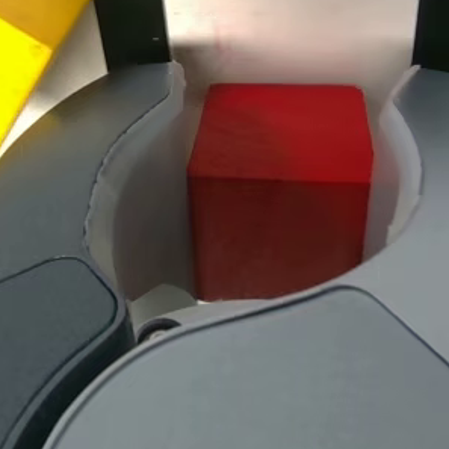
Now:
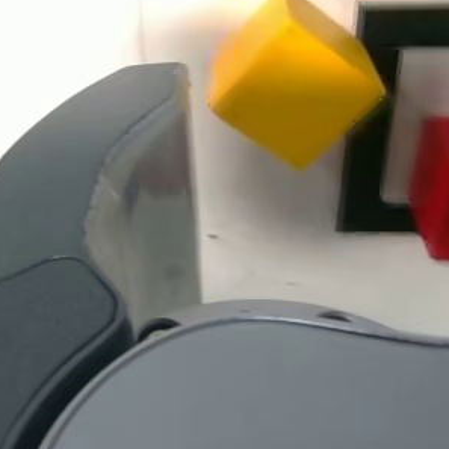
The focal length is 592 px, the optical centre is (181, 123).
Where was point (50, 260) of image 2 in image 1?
on the gripper
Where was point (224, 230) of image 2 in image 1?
hidden
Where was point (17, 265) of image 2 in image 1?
on the gripper
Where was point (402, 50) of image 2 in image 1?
out of view
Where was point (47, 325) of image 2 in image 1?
on the gripper
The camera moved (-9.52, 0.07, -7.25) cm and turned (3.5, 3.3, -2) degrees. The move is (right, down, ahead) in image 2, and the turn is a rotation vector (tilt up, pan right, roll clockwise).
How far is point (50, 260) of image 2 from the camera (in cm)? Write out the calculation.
Match in image 1: it moves with the camera, so can't triangulate
Depth by eye ≈ 7.5 cm
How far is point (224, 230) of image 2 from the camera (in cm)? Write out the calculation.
Match in image 1: hidden, so can't triangulate
Depth by eye ≈ 26.9 cm
